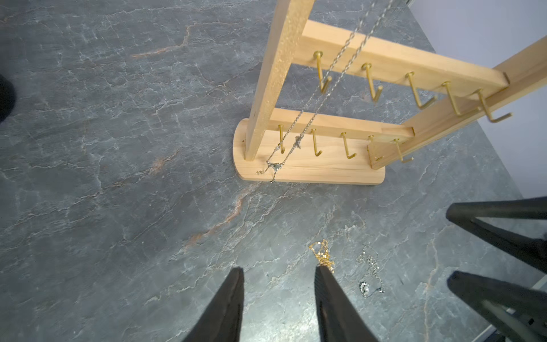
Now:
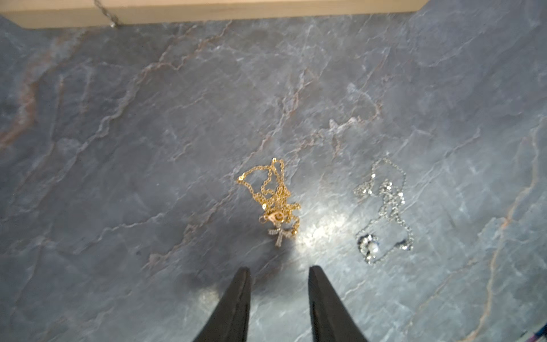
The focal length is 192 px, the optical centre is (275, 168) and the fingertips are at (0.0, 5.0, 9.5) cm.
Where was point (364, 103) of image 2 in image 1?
[358, 219]
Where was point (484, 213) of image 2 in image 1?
[416, 279]
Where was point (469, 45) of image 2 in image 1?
[398, 200]
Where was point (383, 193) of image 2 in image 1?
[368, 261]
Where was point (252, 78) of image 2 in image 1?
[315, 205]
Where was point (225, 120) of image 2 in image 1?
[305, 220]
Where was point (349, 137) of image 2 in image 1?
[353, 233]
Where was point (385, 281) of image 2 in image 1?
[373, 309]
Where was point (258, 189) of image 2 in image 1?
[317, 252]
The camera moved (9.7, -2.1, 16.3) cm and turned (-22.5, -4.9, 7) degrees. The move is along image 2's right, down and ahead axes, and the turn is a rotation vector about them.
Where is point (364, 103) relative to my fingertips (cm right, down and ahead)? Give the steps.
Match in image 1: (358, 219)
Lens distortion: small, but non-square pixels can throw off triangulation
Depth by eye: about 12.3 cm
Right of the camera: about 5.7 cm
Down from the camera: about -3.9 cm
From the fingertips = (right, down, depth) - fingertips = (5.7, -3.9, 12.3) - (0.0, 5.0, 9.5) = (5.7, -8.9, 2.8) cm
Would the fingertips close on that exact spot? no
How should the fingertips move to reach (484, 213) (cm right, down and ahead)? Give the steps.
Match in image 1: (416, 279)
Lens distortion: small
Corrected for the turn = (416, 279) rotated by (22.5, 4.9, -7) degrees = (432, 180)
Disparity in x = 432 - 484 = -52 px
Pixels from centre = 432 - 275 = 157 px
Depth = (focal length * move right - pixels from centre * move ahead) / disparity = (192 * 9.7 - 157 * 16.3) / (-52) = (1862.4 - 2559.1) / (-52) = -696.7 / (-52) = 13.4 cm
Right of the camera: about 14.6 cm
Down from the camera: about 2.9 cm
From the fingertips = (right, down, depth) - fingertips = (14.6, 2.9, 13.4) - (0.0, 5.0, 9.5) = (14.6, -2.1, 3.9) cm
Would the fingertips close on that exact spot? no
